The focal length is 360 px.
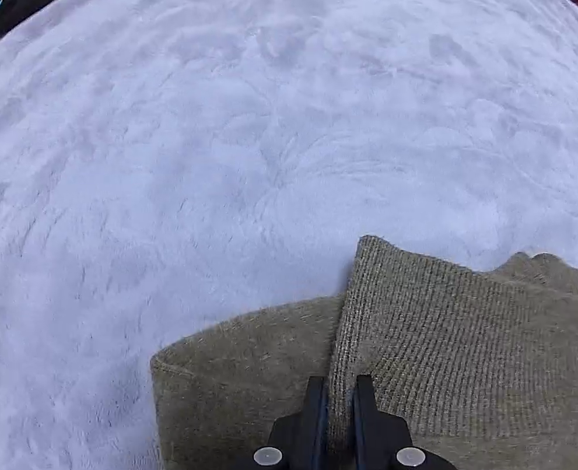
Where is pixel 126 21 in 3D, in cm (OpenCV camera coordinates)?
(-13.6, -17.7, 23.4)

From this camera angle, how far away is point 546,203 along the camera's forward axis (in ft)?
0.584

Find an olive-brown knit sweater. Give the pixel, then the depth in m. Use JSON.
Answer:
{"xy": [513, 391], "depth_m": 0.118}

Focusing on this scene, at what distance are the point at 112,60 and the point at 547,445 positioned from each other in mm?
337

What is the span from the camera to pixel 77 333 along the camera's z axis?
13.3 centimetres

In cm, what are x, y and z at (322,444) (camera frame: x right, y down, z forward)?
(0.8, 5.6, 8.6)

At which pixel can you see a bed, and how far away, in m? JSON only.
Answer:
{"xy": [280, 129], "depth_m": 0.187}

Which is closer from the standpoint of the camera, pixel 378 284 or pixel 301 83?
pixel 378 284

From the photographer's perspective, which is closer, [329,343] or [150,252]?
[329,343]

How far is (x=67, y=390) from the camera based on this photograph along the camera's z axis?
0.121 meters

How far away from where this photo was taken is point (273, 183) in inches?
6.76

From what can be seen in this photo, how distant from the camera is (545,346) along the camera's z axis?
5.10 inches

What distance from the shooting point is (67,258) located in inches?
5.83

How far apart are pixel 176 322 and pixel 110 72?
17.9 cm

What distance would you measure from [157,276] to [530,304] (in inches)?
6.74

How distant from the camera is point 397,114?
0.200 metres

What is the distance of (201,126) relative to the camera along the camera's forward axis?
185 mm

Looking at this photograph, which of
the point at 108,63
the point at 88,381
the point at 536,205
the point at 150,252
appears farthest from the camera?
the point at 108,63

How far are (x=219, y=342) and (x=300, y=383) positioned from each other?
0.033m
